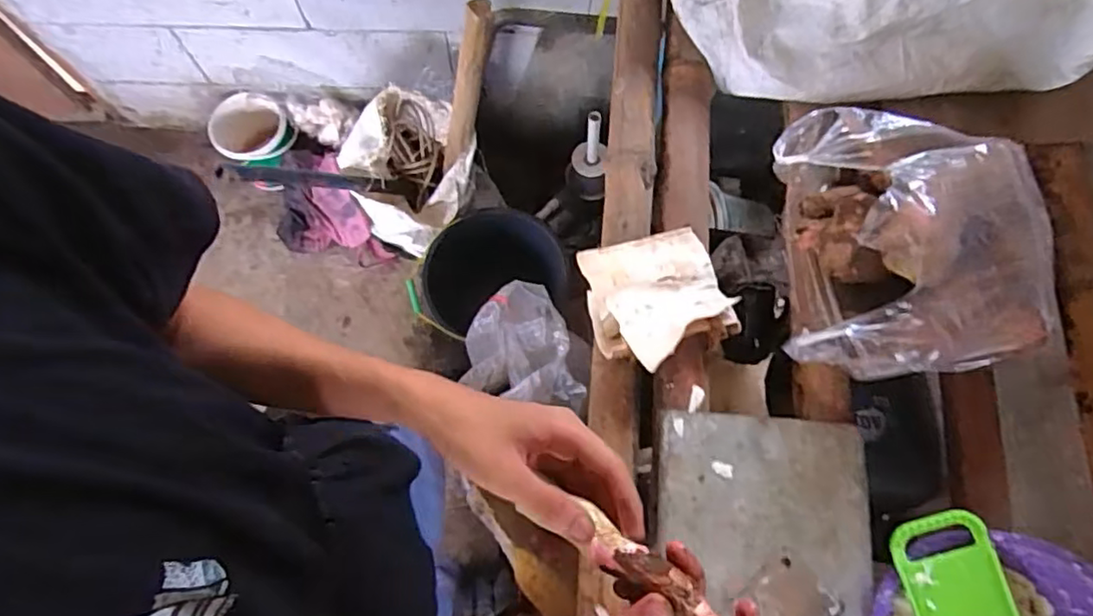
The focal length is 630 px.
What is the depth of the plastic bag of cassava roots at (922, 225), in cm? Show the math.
Edges: (778, 177), (1034, 177)
Physical span ≈ 24.9 cm
Apparent span = 1034 - 778 = 256 px
Depth = focal length * physical span / apparent span = 630 * 24.9 / 256 = 61.3 cm
